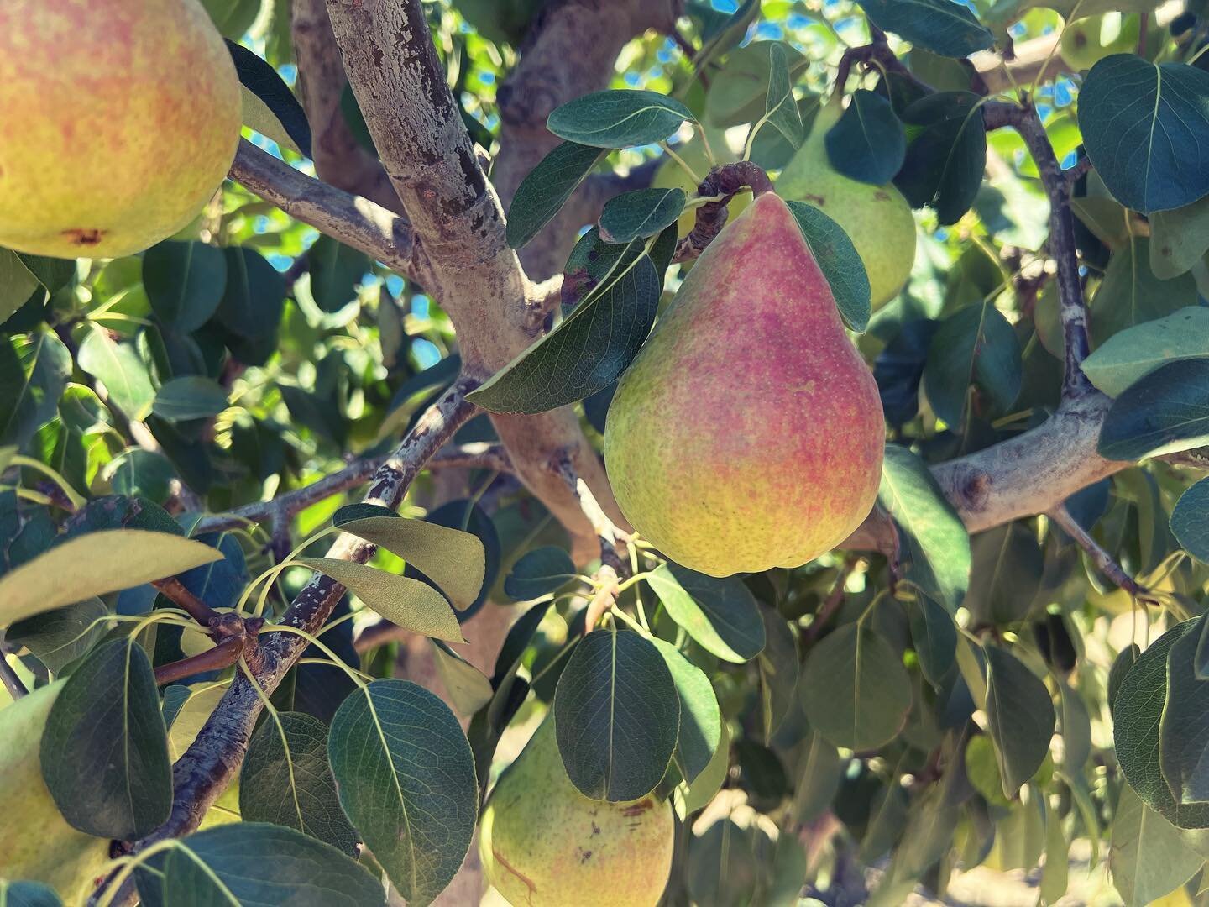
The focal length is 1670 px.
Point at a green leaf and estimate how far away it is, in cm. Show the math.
Location: (583, 345)
Edge pixels: (491, 410), (658, 277)
Size in pixels = √((658 - 491)² + (410 - 277)²) = 213 px
Real size ≈ 5.3 cm
Distance from the camera = focal length × real size / size in pixels = 1670 × 5.3 / 213 = 41.6 cm
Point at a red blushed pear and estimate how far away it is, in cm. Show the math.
Location: (746, 410)
Edge pixels: (731, 574), (768, 192)
Size in pixels = √((768 - 731)² + (574 - 192)²) = 384 px
Real size ≈ 9.2 cm
Distance from the camera = focal length × real size / size in pixels = 1670 × 9.2 / 384 = 40.0 cm
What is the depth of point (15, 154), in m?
0.325
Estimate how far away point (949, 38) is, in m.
0.555
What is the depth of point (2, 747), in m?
0.376
